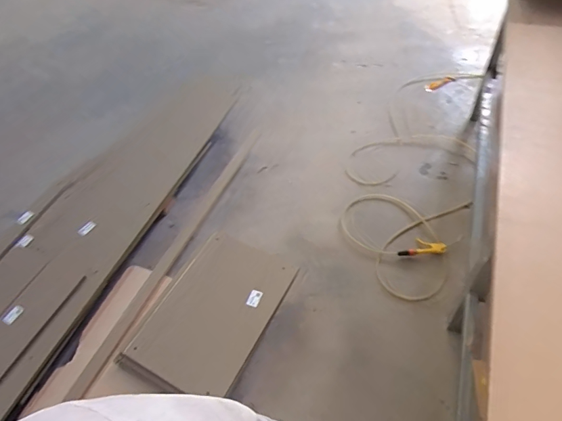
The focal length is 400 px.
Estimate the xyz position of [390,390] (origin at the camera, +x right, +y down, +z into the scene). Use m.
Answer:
(0.376, 0.618, 1.382)

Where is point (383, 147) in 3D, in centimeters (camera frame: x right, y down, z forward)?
(52.1, -32.2, 204.3)

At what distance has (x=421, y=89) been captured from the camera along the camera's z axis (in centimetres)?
228.9

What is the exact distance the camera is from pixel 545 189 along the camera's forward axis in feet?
2.945

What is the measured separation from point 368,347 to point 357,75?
163.6 centimetres

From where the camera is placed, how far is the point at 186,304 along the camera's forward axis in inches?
55.99

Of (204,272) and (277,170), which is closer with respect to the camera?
(204,272)

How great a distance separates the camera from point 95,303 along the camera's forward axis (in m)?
1.508

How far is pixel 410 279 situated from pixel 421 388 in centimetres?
40.8

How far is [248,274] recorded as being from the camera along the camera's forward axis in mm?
1484

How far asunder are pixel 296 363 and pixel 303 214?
668 millimetres

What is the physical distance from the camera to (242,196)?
76.07 inches

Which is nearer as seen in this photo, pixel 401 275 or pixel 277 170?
pixel 401 275

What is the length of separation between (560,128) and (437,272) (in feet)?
2.497

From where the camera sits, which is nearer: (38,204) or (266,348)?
(266,348)

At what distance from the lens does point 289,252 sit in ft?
5.679

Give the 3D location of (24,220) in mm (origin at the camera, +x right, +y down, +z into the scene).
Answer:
(-1059, 43, 1660)

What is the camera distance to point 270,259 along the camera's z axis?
1513 millimetres

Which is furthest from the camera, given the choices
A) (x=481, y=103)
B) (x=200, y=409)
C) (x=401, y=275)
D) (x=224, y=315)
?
(x=481, y=103)

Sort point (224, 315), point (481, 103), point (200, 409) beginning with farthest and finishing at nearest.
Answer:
point (481, 103), point (224, 315), point (200, 409)

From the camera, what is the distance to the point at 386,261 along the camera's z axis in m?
1.662

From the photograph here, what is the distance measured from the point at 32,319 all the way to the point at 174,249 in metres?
0.549

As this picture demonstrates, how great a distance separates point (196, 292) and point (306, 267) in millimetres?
432
